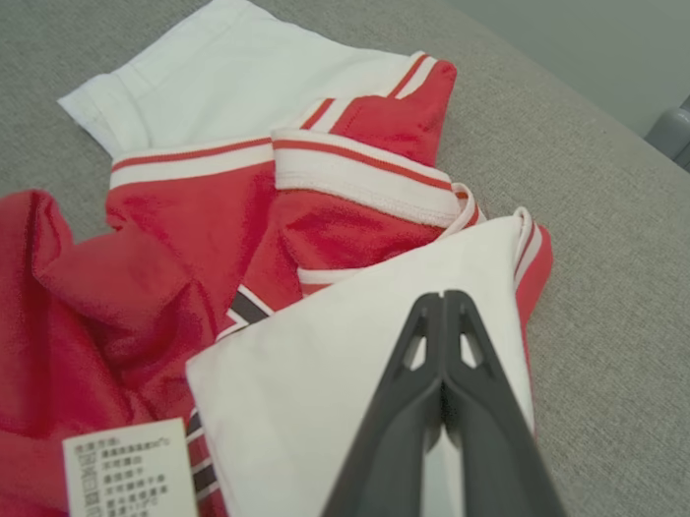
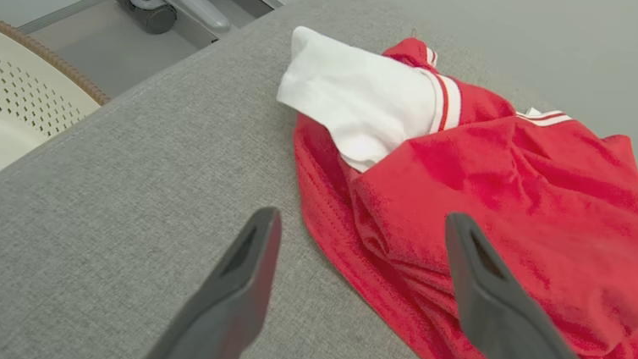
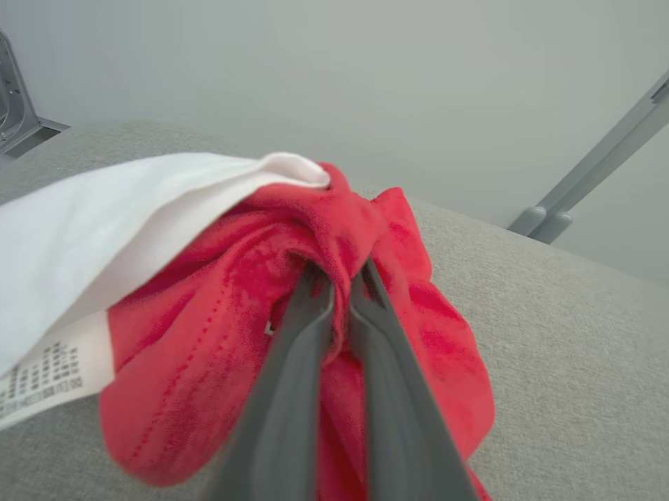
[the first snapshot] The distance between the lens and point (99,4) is 24 cm.
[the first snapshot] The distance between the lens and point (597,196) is 22 cm.
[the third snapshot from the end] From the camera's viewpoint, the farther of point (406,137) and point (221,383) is point (406,137).
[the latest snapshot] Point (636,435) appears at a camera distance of 18 cm.
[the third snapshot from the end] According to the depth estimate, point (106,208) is 18 cm from the camera.
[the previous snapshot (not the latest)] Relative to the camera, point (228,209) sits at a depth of 19 cm.
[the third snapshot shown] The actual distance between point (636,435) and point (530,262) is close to 11 cm.
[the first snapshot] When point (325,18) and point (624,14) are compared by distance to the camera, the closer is point (325,18).
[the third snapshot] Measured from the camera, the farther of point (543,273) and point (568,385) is point (543,273).
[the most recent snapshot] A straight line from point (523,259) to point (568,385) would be 9 cm long.
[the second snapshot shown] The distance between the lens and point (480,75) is 31 cm.
